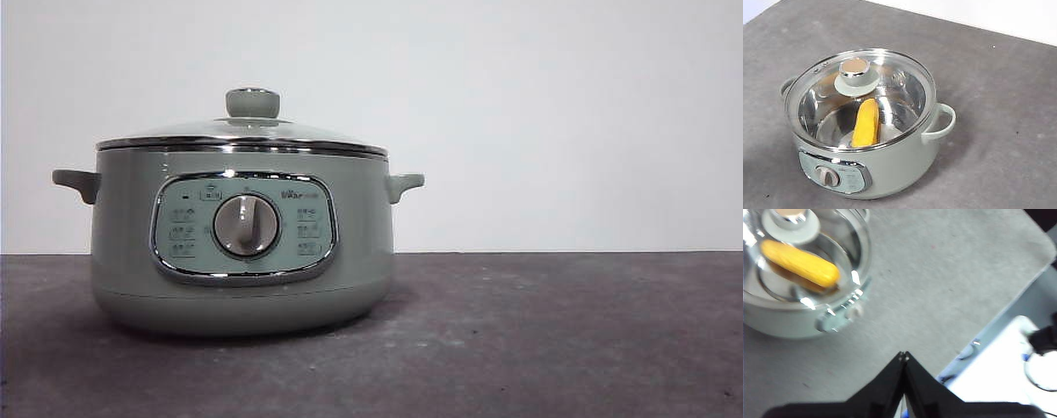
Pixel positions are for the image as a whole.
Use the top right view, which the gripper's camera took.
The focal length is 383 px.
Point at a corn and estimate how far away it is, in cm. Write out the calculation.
Location: (866, 123)
Endpoints: (855, 122), (879, 125)
Apparent size = sqrt((879 - 855)**2 + (125 - 122)**2) = 24 px
True size ~ 4.0 cm
Distance = focal length * true size / apparent size = 383 * 4.0 / 24 = 63.8 cm
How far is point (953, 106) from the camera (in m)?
0.75
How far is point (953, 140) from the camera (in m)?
0.70
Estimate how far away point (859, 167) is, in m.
0.54
